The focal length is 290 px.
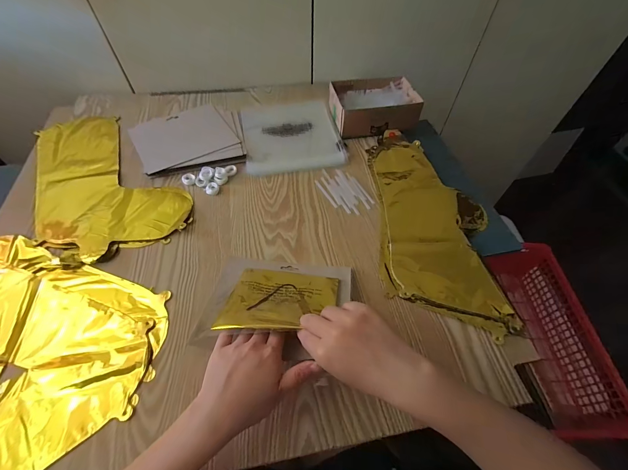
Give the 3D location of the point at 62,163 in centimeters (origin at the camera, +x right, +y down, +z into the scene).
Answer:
(-51.1, -14.6, 58.9)

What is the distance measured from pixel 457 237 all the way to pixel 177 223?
489 mm

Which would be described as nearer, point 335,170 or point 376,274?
point 376,274

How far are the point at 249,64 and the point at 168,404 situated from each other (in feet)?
3.24

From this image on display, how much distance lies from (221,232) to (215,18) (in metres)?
0.72

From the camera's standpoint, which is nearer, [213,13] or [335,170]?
[335,170]

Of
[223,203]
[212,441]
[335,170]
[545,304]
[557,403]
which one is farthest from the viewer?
[545,304]

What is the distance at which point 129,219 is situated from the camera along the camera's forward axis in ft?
1.68

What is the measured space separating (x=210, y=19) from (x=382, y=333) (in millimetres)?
981

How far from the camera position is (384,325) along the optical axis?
0.28 metres

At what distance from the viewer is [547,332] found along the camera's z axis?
2.644 ft

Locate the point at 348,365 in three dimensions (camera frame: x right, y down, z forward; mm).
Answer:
(31, 115, 257)

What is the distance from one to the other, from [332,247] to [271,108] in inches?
16.48

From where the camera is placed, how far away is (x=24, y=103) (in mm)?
1002

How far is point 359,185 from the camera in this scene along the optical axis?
0.58 meters

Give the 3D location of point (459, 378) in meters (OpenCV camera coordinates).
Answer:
(0.186, 0.183, 0.371)

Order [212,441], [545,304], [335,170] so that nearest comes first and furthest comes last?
[212,441] → [335,170] → [545,304]

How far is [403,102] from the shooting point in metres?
0.65

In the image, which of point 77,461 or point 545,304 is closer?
point 77,461

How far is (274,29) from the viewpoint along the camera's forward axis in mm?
914

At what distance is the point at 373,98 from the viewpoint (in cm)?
67.3

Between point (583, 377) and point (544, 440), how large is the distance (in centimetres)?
64.5

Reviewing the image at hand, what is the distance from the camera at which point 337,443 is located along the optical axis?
0.33 m
